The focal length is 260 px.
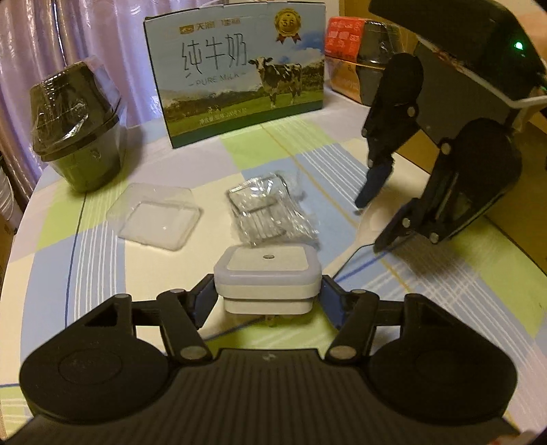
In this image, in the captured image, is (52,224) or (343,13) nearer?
(52,224)

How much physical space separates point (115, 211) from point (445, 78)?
13.01 inches

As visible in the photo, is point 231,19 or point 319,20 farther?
point 319,20

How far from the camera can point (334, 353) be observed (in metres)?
0.060

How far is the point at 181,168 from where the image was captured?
0.313 metres

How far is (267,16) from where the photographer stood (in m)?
0.275

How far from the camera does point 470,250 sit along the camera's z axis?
198 millimetres

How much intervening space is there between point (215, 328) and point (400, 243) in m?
0.173

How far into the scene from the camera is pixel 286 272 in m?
0.128

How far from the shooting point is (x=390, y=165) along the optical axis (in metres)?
0.187

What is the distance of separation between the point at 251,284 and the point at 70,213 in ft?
0.963

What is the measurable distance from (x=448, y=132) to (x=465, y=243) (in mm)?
144

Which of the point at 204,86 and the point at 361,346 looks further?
the point at 204,86

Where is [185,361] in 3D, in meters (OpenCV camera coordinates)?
(-0.022, 0.037, 0.057)

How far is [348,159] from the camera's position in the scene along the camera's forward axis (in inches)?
12.18

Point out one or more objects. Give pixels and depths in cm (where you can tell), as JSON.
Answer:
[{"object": "milk carton", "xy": [236, 68], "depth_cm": 31.4}, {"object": "crinkled clear bag", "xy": [270, 212]}, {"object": "spoon", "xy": [356, 243], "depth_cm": 21.6}, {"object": "white square night-light plug", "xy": [267, 274], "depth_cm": 12.8}, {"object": "clear plastic lid", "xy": [157, 219]}, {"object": "wrapped dark green pot", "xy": [75, 127], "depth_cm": 21.8}]

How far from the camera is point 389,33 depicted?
0.329 meters

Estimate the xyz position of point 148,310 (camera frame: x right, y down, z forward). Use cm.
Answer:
(-4.8, 3.6, 8.8)
